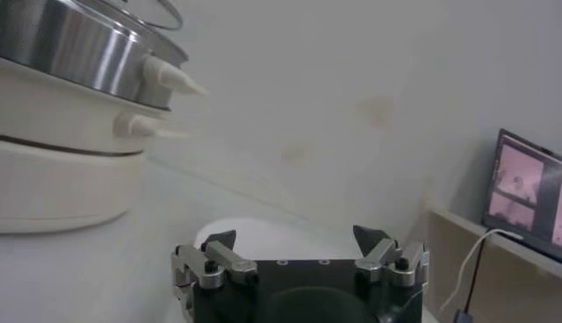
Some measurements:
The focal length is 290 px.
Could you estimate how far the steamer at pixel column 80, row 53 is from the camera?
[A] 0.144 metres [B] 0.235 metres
[B] 0.235 metres
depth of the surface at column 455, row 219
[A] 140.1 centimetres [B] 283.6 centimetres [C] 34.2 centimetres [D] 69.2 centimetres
[D] 69.2 centimetres
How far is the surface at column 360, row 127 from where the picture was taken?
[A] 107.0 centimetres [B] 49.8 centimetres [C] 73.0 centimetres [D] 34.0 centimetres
[C] 73.0 centimetres
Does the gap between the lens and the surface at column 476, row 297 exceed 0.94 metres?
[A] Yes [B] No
[B] No
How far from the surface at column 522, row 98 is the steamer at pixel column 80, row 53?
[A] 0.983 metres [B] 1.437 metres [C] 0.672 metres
[A] 0.983 metres
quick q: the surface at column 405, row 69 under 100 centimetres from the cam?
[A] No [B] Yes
[B] Yes
